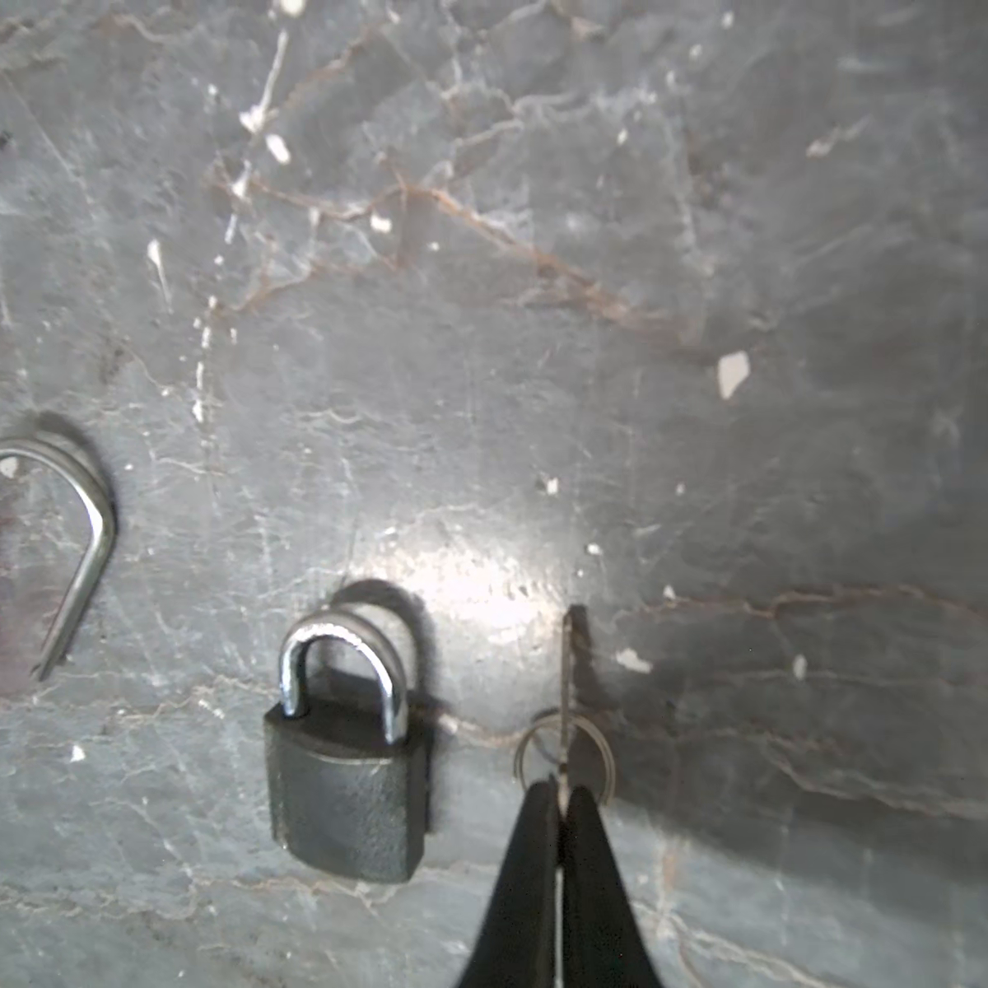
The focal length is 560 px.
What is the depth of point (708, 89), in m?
0.074
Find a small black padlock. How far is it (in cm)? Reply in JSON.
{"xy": [345, 756], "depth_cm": 10.2}
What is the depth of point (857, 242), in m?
0.073
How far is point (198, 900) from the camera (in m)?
0.145
